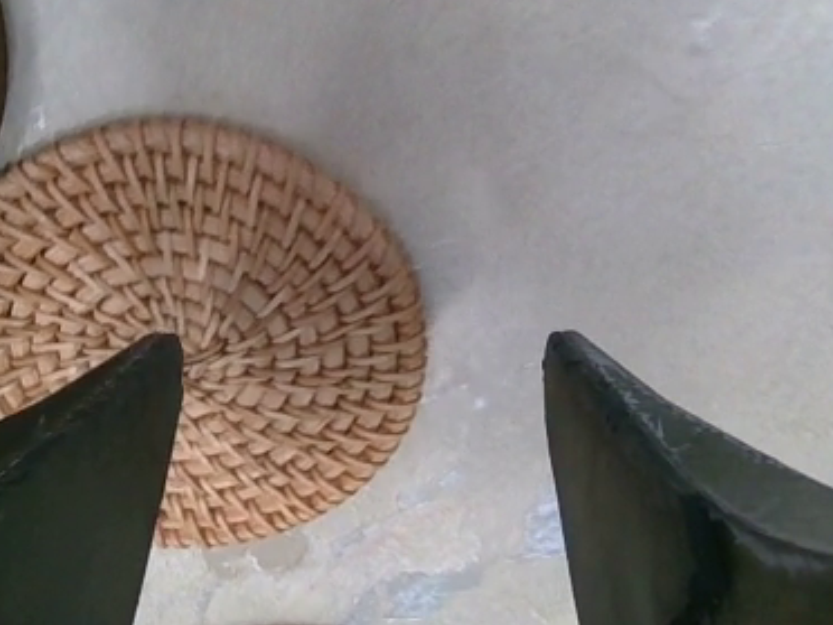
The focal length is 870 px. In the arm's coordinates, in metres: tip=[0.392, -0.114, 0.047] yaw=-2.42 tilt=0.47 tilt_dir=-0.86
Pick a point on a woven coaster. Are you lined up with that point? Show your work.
Woven coaster: at (175, 287)
Where the gripper would land: (365, 294)
Error right in the picture ≈ -0.036 m
Error up in the picture ≈ 0.003 m
Picture right, in the arm's axes = (cos(yaw), sin(yaw)) = (cos(-2.42), sin(-2.42)) = (-0.751, -0.661)
Picture up, in the arm's axes = (-sin(yaw), cos(yaw)) = (0.661, -0.751)
Move = error right · picture right + error up · picture up = -0.036 · (-0.751, -0.661) + 0.003 · (0.661, -0.751) = (0.029, 0.022) m
Target = tip + move = (0.392, -0.114) + (0.029, 0.022) = (0.421, -0.092) m
Length of the move = √(0.029² + 0.022²) = 0.036 m
Lined up (within 0.02 m)? 0.036 ≥ 0.02, so no
